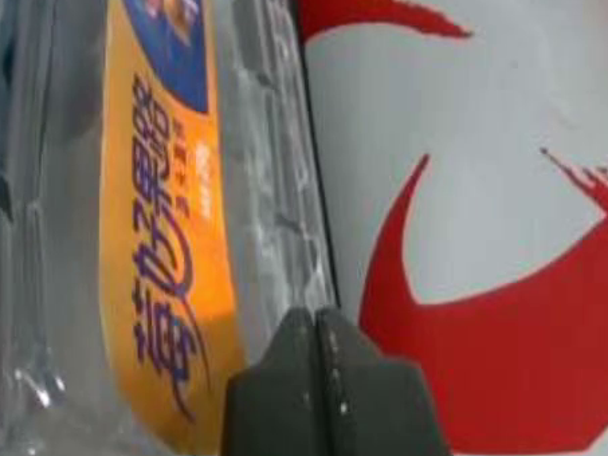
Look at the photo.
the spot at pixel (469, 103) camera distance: 11.6 inches
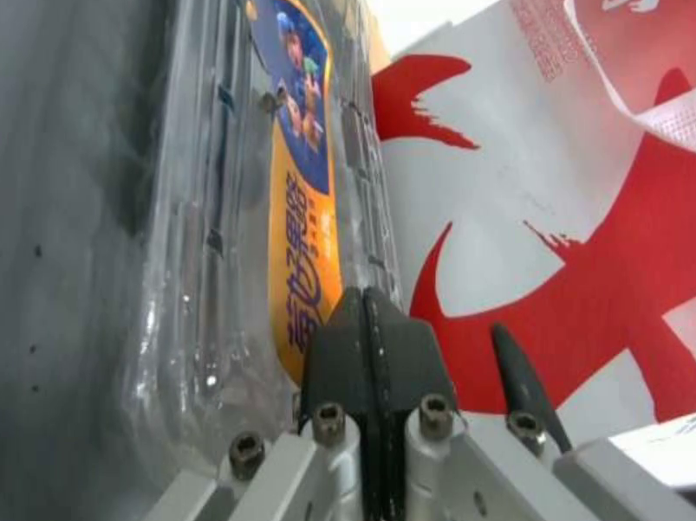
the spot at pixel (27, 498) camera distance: 2.8 inches
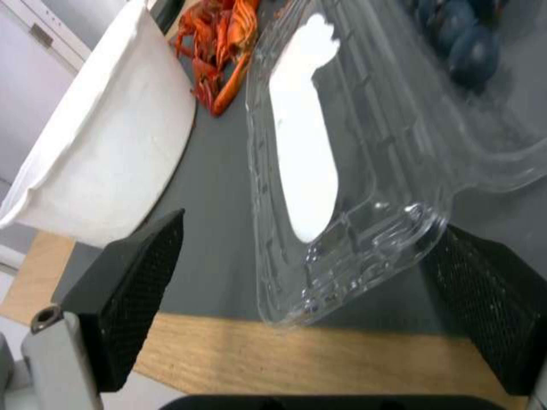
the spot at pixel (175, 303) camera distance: 8.2 inches
